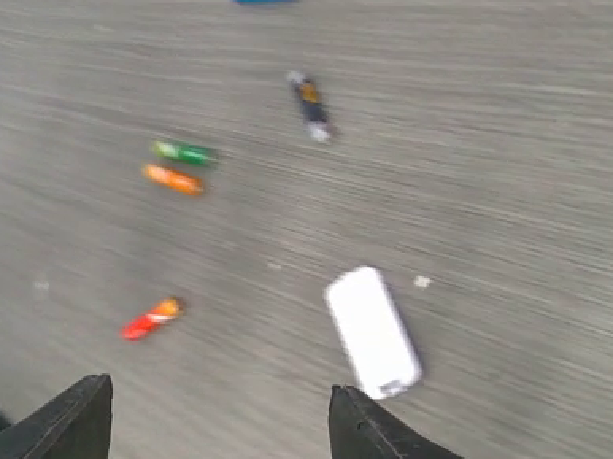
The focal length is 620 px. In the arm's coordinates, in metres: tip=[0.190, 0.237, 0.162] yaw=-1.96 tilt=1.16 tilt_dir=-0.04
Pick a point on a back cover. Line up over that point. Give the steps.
Back cover: pixel (372, 332)
Going straight down, the gripper lands at: (439, 410)
Gap right in the picture ≈ -0.027 m
Gap up in the picture ≈ 0.035 m
Picture right, in the arm's axes = (cos(yaw), sin(yaw)) = (cos(-1.96), sin(-1.96)) = (-0.379, -0.925)
Picture up, in the arm's axes = (-sin(yaw), cos(yaw)) = (0.925, -0.379)
Move = gap right * picture right + gap up * picture up = -0.027 * (-0.379, -0.925) + 0.035 * (0.925, -0.379) = (0.043, 0.012) m
Target = tip + move = (0.190, 0.237) + (0.043, 0.012) = (0.233, 0.249) m
Distance to move = sqrt(0.043^2 + 0.012^2) = 0.045 m
Lined up before moving (within 0.02 m)? 0.045 >= 0.02, so no
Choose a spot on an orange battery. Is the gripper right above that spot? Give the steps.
Orange battery: pixel (173, 180)
Going straight down, the gripper lands at: (439, 410)
Gap right in the picture ≈ -0.143 m
Gap up in the picture ≈ 0.134 m
Picture right, in the arm's axes = (cos(yaw), sin(yaw)) = (cos(-1.96), sin(-1.96)) = (-0.379, -0.925)
Picture up, in the arm's axes = (-sin(yaw), cos(yaw)) = (0.925, -0.379)
Move = gap right * picture right + gap up * picture up = -0.143 * (-0.379, -0.925) + 0.134 * (0.925, -0.379) = (0.178, 0.081) m
Target = tip + move = (0.190, 0.237) + (0.178, 0.081) = (0.368, 0.318) m
Distance to move = sqrt(0.178^2 + 0.081^2) = 0.196 m
Lined up (within 0.02 m)? 0.196 >= 0.02, so no
